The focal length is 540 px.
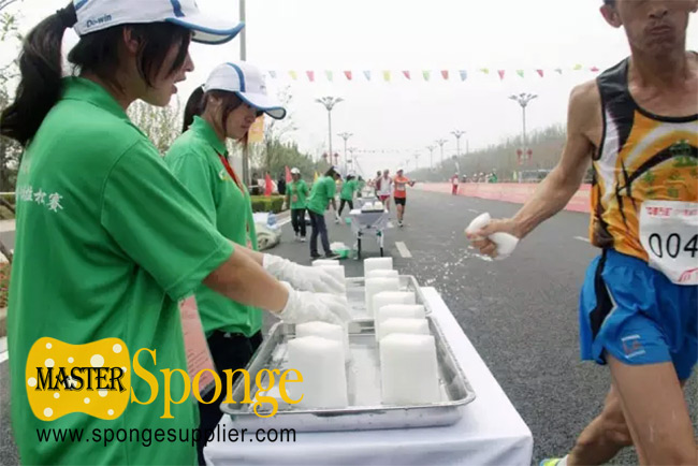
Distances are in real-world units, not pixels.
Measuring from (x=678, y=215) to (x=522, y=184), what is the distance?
27363 millimetres

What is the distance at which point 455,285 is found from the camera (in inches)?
248

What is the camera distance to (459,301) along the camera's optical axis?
545cm

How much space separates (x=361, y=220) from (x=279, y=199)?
13.1 metres

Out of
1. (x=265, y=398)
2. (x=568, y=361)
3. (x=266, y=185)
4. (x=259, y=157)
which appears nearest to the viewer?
(x=265, y=398)

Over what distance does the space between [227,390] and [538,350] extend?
296 cm

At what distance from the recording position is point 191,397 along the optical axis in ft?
3.83

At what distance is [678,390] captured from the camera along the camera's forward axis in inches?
55.2

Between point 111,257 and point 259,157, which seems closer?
point 111,257

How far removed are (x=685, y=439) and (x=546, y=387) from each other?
185cm

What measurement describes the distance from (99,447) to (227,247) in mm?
430

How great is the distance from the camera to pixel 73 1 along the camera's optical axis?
1.11 m

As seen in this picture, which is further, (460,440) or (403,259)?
(403,259)

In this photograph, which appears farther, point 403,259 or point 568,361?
point 403,259

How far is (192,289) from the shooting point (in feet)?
3.31

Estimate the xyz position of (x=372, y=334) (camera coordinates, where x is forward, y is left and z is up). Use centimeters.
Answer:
(179, -8, -34)

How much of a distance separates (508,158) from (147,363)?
72057 mm

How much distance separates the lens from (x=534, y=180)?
30.9m

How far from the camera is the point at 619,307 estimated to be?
1.51 meters

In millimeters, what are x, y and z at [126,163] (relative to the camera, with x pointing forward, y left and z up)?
(940, 391, 121)

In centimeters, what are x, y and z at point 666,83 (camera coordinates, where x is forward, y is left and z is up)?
(144, -85, 40)

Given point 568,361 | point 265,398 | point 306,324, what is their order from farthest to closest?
1. point 568,361
2. point 306,324
3. point 265,398

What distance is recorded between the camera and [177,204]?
998 millimetres
